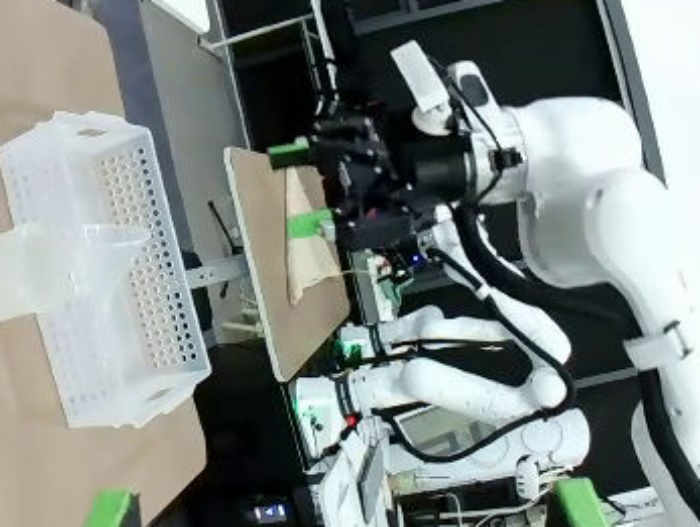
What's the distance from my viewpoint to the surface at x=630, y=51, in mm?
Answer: 4122 millimeters
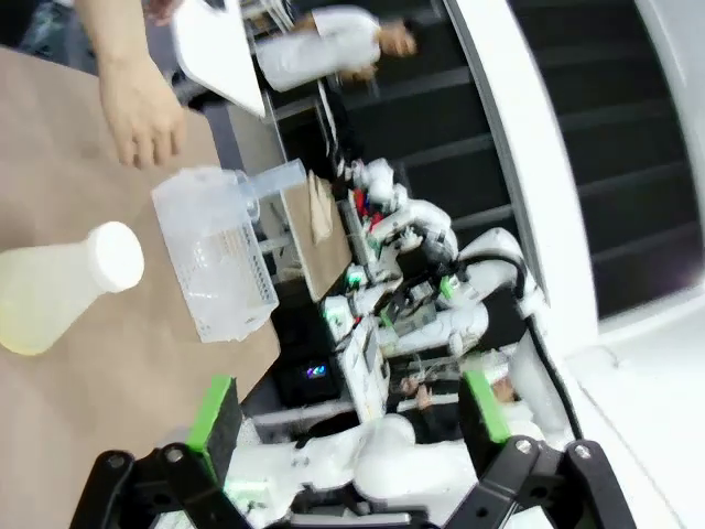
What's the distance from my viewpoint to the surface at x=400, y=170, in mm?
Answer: 4582 millimeters
